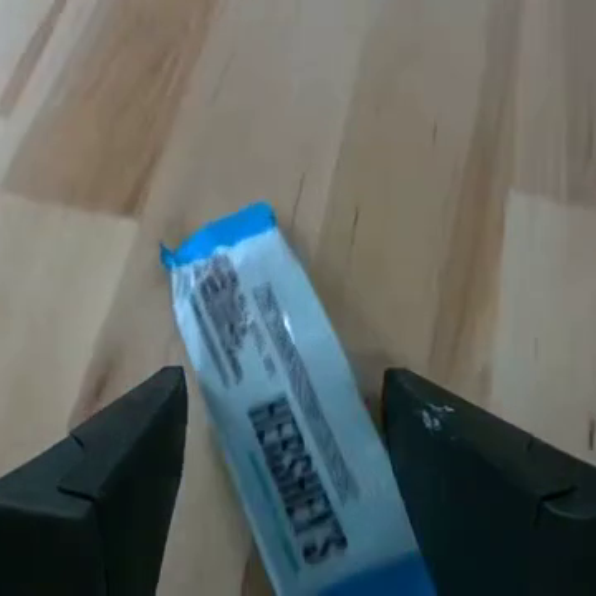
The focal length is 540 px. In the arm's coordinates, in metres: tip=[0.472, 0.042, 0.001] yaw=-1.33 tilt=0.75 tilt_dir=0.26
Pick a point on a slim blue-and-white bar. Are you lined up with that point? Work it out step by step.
Slim blue-and-white bar: pixel (272, 416)
Where the gripper would land if lowered vertically: (291, 395)
Error right in the image ≈ -0.004 m
Error up in the image ≈ -0.005 m
Image right, in the arm's axes = (cos(yaw), sin(yaw)) = (cos(-1.33), sin(-1.33)) = (0.238, -0.971)
Image up, in the arm's axes = (-sin(yaw), cos(yaw)) = (0.971, 0.238)
Move = error right × image right + error up × image up = -0.004 × (0.238, -0.971) + (-0.005) × (0.971, 0.238) = (-0.006, 0.003) m
New position = tip + move = (0.472, 0.042) + (-0.006, 0.003) = (0.466, 0.045) m
Length of the move = √((-0.006)² + 0.003²) = 0.007 m
Lined up (within 0.02 m)? 0.007 < 0.02, so yes
